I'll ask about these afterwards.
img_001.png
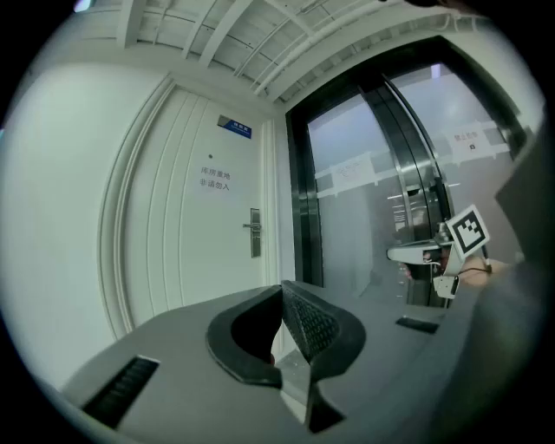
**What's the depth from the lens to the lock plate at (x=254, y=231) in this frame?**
I'd say 88.1cm.

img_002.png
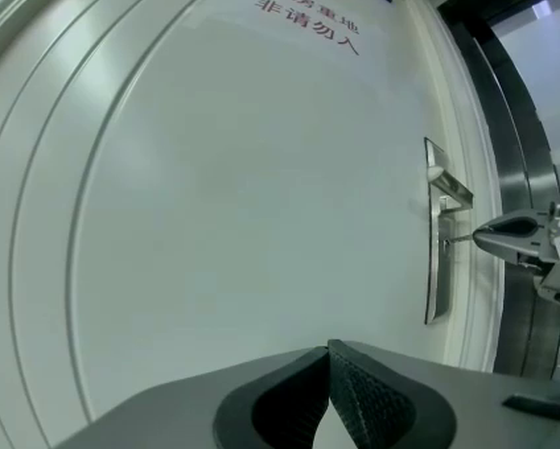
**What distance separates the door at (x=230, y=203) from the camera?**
It's about 18.2cm away.

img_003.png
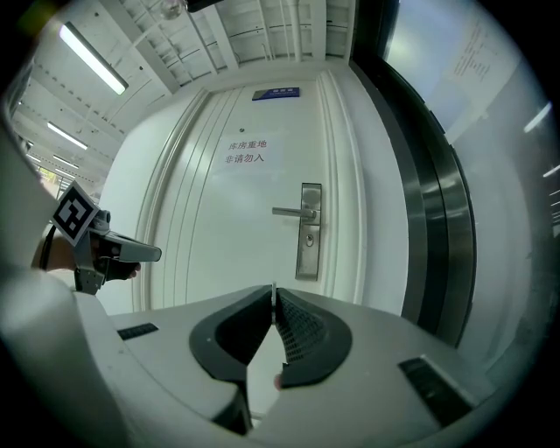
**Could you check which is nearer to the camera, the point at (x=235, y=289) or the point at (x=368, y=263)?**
The nearer one is the point at (x=368, y=263).

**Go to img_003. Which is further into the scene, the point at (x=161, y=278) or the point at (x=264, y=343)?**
The point at (x=161, y=278) is deeper.

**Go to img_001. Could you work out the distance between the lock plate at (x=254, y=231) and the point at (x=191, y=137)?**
The distance is about 75.7cm.

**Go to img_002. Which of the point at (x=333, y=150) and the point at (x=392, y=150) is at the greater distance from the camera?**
That's the point at (x=392, y=150).

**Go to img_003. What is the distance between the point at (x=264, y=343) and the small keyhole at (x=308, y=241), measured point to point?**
38.9cm

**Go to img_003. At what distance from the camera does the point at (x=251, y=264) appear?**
Roughly 43.8cm from the viewpoint.

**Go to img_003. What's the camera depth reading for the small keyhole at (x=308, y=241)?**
42.3cm or so.

